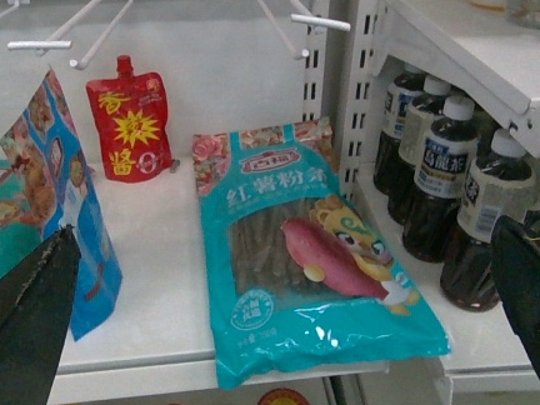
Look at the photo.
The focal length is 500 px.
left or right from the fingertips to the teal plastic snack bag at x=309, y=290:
Right.
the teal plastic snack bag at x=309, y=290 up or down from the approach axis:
Down.
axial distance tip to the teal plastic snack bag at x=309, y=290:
0.25m.
